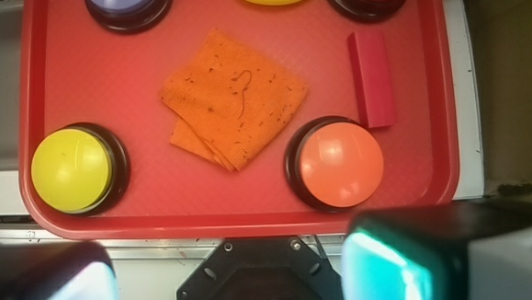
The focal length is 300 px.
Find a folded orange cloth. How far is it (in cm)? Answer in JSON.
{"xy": [232, 98], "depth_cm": 29.1}
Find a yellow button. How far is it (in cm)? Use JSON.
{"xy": [72, 169], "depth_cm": 25.6}
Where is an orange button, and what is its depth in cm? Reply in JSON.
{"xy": [340, 164], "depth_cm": 26.0}
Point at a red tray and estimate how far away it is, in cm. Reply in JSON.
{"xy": [46, 36], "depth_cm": 30.8}
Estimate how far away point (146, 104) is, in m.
0.30
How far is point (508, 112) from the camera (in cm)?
27.5
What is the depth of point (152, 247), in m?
0.30
